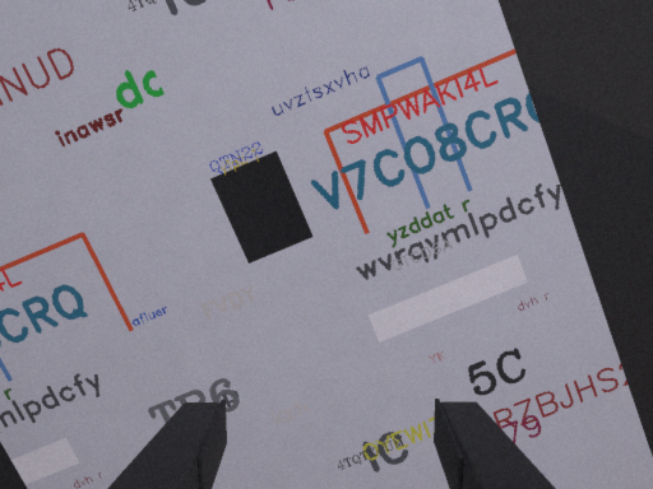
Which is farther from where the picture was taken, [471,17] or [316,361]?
[316,361]

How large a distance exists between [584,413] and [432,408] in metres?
0.054

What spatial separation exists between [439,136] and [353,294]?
0.194 ft

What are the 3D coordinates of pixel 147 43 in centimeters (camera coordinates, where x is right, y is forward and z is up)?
(-5.5, 18.3, 6.2)

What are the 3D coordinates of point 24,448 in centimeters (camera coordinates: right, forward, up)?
(-10.5, 20.7, -7.2)

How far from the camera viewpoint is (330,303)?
0.200m

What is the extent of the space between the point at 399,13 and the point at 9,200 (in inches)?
5.41

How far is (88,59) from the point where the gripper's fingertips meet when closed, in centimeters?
13.8

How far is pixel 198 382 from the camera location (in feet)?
0.669

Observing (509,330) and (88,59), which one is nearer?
(88,59)

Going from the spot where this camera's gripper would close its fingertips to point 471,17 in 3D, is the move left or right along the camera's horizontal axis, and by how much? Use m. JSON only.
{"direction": "right", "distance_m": 0.044}

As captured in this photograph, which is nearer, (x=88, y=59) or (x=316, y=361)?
(x=88, y=59)

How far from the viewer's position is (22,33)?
18.1 centimetres

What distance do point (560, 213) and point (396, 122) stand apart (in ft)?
0.205

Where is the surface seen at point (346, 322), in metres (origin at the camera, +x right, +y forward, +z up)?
(0.007, 0.201, -0.027)

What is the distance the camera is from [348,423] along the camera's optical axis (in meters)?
0.208

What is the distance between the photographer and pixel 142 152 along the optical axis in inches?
7.43

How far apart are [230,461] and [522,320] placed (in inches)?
4.47

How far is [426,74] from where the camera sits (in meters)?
0.187

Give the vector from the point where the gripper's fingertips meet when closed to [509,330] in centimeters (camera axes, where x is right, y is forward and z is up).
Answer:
(6.2, 9.4, 0.3)

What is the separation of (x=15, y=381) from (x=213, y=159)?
0.336ft

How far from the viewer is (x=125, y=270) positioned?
0.196 metres

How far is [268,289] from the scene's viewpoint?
0.198m

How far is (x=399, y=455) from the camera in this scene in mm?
211
